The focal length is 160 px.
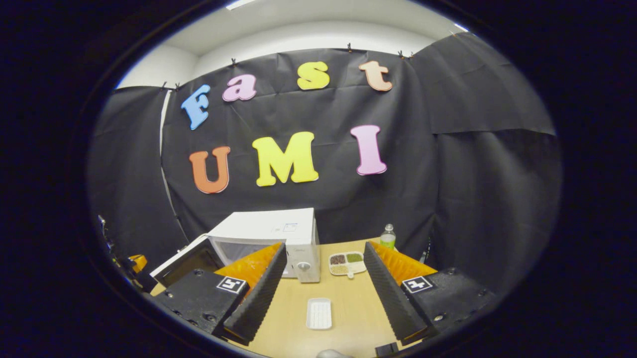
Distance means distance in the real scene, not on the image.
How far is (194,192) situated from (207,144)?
1.251 ft

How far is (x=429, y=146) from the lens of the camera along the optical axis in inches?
29.00

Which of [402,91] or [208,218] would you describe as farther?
[208,218]

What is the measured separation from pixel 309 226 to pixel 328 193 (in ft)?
1.13

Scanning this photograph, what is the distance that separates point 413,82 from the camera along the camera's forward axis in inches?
26.39

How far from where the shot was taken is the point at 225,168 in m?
0.83

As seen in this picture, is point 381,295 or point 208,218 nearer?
point 381,295

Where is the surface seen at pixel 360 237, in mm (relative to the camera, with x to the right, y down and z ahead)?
(243, 374, 901)

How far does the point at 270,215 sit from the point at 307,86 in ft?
2.64

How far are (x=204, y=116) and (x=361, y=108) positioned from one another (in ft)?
3.23

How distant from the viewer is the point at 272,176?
866mm

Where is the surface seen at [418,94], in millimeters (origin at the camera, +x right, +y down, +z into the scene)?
(591, -606, 683)

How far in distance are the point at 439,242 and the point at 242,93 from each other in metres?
1.64

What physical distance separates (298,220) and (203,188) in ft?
2.39

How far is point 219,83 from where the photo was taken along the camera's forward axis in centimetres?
70.3

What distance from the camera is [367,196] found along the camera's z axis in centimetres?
85.6

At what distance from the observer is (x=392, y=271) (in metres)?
0.09

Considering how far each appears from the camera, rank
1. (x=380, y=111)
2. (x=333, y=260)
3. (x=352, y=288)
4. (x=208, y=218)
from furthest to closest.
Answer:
(x=208, y=218), (x=380, y=111), (x=333, y=260), (x=352, y=288)

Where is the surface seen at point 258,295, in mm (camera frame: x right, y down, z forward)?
(-35, 72, 64)

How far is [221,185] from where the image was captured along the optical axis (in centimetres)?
84.5

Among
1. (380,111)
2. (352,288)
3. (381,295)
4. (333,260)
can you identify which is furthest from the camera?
(380,111)

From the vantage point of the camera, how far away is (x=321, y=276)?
551 mm

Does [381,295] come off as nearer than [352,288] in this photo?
Yes
